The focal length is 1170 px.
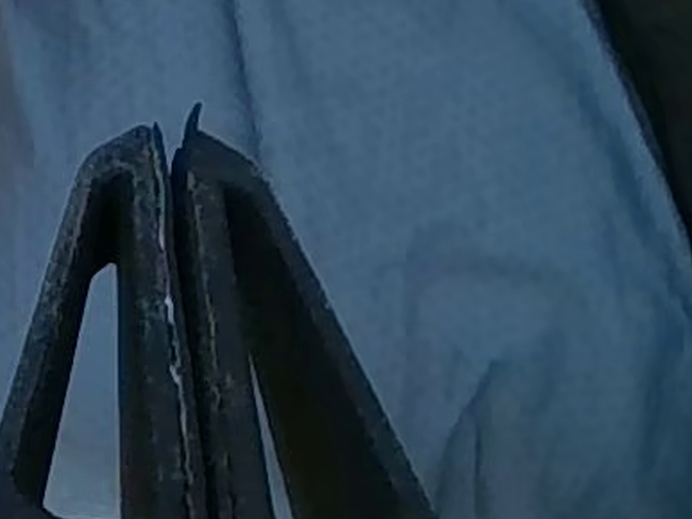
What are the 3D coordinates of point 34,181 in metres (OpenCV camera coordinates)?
(-0.136, -0.034, 0.497)

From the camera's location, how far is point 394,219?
1.644ft

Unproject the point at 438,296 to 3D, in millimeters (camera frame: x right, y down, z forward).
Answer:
(36, 15, 505)

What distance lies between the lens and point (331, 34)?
50.8 cm

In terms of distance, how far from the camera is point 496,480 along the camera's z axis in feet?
1.770

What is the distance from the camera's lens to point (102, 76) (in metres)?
0.502

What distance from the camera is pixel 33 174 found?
50.0cm

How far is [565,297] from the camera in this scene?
518 mm

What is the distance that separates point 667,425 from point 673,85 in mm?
143

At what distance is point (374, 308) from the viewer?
49.8 centimetres

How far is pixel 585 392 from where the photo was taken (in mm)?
527

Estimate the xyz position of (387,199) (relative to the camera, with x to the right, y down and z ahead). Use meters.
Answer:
(0.015, -0.025, 0.501)

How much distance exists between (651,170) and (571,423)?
11.1cm

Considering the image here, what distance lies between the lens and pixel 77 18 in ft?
1.695

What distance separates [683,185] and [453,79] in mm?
104
